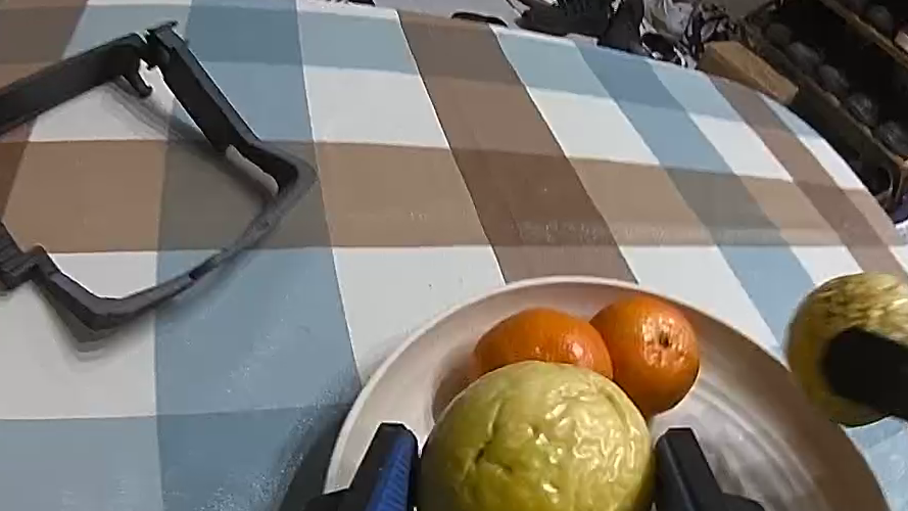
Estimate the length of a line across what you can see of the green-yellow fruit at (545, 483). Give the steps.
Physical size ≈ 4.0 cm
Endpoints: (418, 483), (652, 483)
Size in pixels = 652 - 418 = 234 px
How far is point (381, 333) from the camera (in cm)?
20.6
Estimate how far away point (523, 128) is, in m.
0.326
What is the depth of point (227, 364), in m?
0.175
